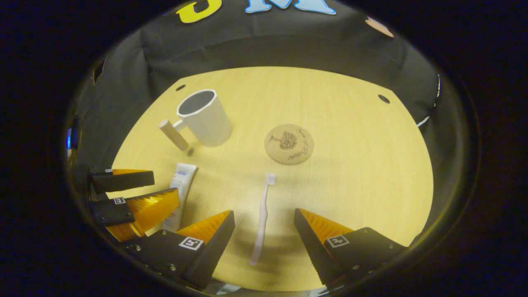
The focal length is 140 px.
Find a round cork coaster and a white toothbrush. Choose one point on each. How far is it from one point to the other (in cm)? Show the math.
Round cork coaster: at (288, 141), depth ~ 27.0 cm
White toothbrush: at (272, 177), depth ~ 23.0 cm
Difference across the image ~ 8.6 cm
Depth difference = 27.0 - 23.0 = 4.0 cm
Straight-line distance = sqrt(difference across the image**2 + depth difference**2) = sqrt(8.6**2 + 4.0**2) = 9.5 cm
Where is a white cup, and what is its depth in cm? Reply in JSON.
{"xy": [200, 112], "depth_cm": 18.8}
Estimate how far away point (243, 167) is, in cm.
25.2
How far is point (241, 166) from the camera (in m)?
0.25
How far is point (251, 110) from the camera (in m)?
0.34
